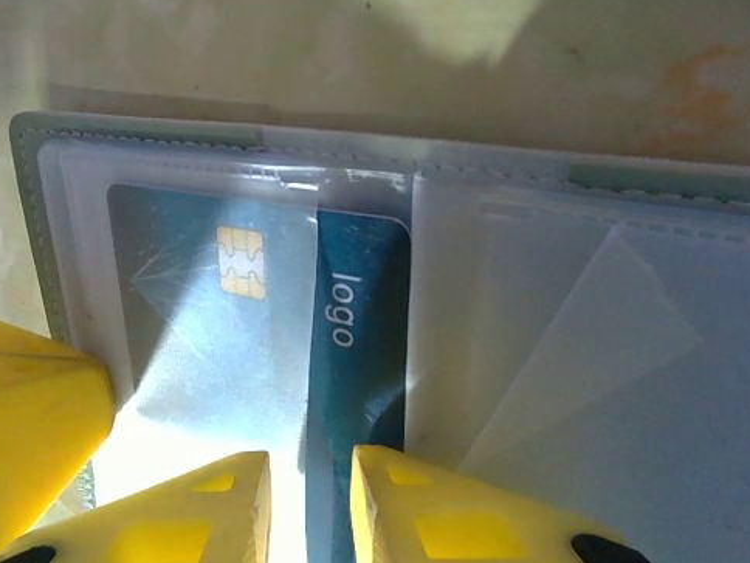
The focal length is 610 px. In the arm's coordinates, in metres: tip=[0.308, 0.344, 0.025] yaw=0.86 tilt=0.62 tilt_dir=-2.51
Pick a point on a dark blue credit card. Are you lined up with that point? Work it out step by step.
Dark blue credit card: at (363, 318)
Where the gripper would land if lowered vertically: (333, 457)
Offset right in the image ≈ 0.006 m
Offset up in the image ≈ 0.026 m
Image right, in the arm's axes = (cos(yaw), sin(yaw)) = (cos(0.86), sin(0.86)) = (0.652, 0.758)
Image up, in the arm's axes = (-sin(yaw), cos(yaw)) = (-0.758, 0.652)
Move = offset right * image right + offset up * image up = 0.006 * (0.652, 0.758) + 0.026 * (-0.758, 0.652) = (-0.016, 0.021) m
New position = tip + move = (0.308, 0.344) + (-0.016, 0.021) = (0.292, 0.365) m
Distance to move = sqrt((-0.016)^2 + 0.021^2) = 0.026 m
Lined up (within 0.02 m)? 0.026 >= 0.02, so no
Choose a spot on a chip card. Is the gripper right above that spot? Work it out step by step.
Chip card: at (209, 287)
Where the gripper would land if lowered vertically: (333, 457)
Offset right in the image ≈ -0.023 m
Offset up in the image ≈ 0.027 m
Image right, in the arm's axes = (cos(yaw), sin(yaw)) = (cos(0.86), sin(0.86)) = (0.652, 0.758)
Image up, in the arm's axes = (-sin(yaw), cos(yaw)) = (-0.758, 0.652)
Move = offset right * image right + offset up * image up = -0.023 * (0.652, 0.758) + 0.027 * (-0.758, 0.652) = (-0.035, 0.000) m
New position = tip + move = (0.308, 0.344) + (-0.035, 0.000) = (0.273, 0.344) m
Distance to move = sqrt((-0.035)^2 + 0.000^2) = 0.035 m
Lined up (within 0.02 m)? 0.035 >= 0.02, so no
